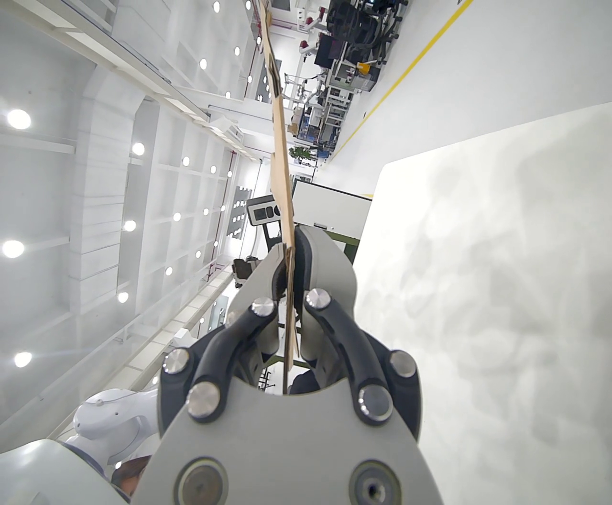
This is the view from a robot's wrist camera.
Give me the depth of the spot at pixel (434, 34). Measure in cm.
about 179.8 centimeters
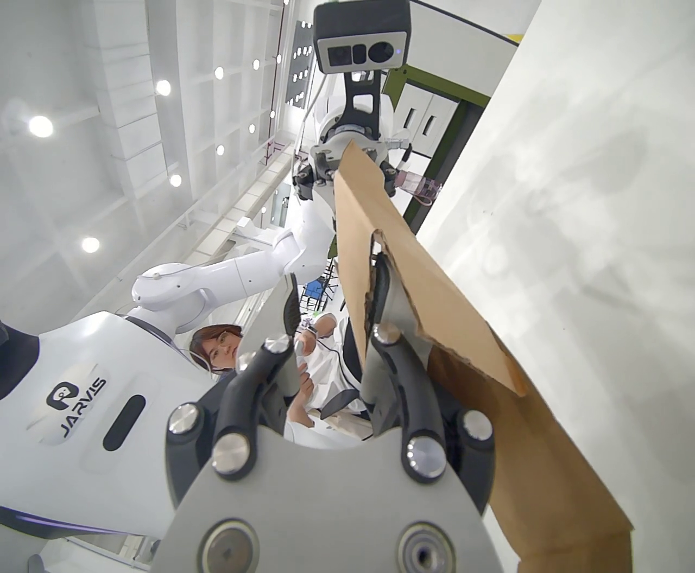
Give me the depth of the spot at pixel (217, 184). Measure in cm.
about 566.1 centimeters
